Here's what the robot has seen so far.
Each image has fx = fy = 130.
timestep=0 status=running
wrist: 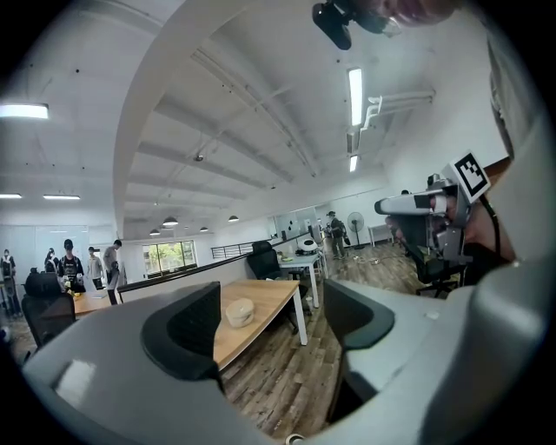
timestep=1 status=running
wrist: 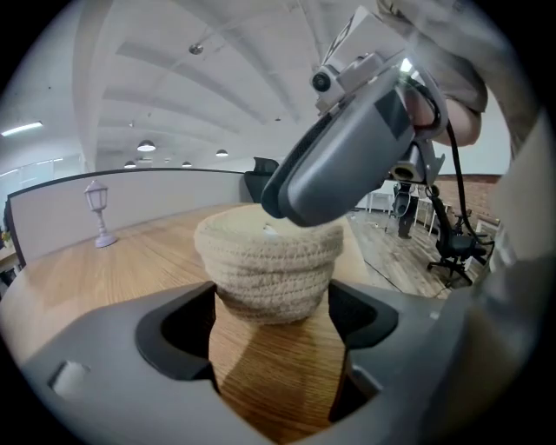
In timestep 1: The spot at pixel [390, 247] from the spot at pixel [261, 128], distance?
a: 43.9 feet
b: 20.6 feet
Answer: b
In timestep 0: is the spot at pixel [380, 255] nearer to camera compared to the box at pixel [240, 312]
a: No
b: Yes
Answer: a
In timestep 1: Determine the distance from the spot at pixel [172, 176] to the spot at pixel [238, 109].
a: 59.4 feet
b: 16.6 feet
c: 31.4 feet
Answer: b
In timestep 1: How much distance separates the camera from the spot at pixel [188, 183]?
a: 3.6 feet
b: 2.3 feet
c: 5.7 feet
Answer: b
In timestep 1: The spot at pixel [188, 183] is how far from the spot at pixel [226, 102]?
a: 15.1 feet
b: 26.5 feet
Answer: a
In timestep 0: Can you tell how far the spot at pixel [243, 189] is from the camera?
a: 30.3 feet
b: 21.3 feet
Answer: b
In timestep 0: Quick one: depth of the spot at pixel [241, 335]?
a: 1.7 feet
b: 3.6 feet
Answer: a
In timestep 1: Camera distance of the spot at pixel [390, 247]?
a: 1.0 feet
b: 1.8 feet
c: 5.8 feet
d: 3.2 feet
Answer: c
